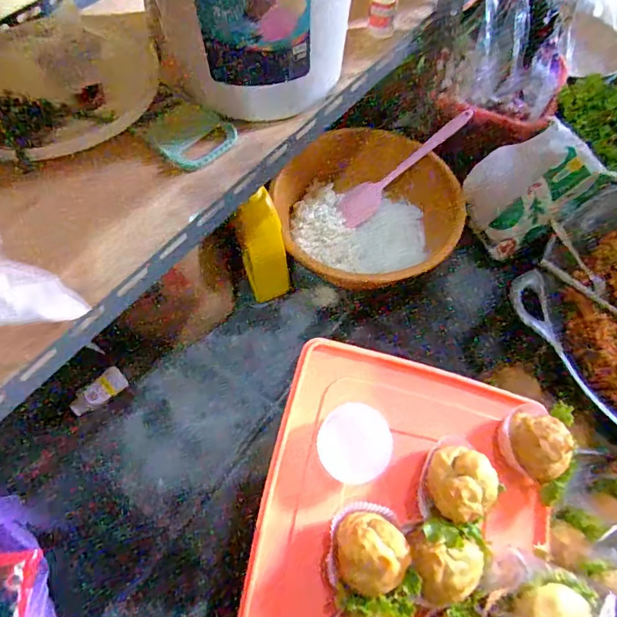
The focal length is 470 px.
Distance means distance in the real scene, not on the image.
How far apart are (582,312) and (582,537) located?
290mm

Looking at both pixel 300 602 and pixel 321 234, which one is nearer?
pixel 300 602

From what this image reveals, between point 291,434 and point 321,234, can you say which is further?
point 321,234

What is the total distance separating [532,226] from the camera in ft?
2.24

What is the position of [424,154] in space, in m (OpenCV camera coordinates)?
(0.183, -0.242, 0.744)

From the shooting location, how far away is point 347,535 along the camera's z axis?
0.42 m

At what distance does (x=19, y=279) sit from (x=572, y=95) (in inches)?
31.25

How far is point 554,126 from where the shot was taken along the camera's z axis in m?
0.62

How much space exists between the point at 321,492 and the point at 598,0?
115.0cm

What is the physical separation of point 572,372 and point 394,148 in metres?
0.41

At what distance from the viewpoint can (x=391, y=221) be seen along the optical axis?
78.3cm

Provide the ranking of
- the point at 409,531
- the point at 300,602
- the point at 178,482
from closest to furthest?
the point at 300,602
the point at 409,531
the point at 178,482

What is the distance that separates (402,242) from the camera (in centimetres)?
78.4

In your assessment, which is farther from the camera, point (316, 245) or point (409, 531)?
point (316, 245)

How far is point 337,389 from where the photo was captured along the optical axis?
468 mm

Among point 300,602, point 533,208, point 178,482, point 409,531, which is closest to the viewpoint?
point 300,602

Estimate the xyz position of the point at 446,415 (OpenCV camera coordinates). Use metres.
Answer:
(0.144, 0.112, 0.496)

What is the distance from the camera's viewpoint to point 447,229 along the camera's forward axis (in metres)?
0.76

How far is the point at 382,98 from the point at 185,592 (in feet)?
2.35

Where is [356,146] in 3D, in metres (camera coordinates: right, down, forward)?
(0.076, -0.255, 0.745)

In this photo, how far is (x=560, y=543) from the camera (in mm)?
526

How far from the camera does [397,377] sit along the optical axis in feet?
1.60

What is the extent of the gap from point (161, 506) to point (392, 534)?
1.078 feet
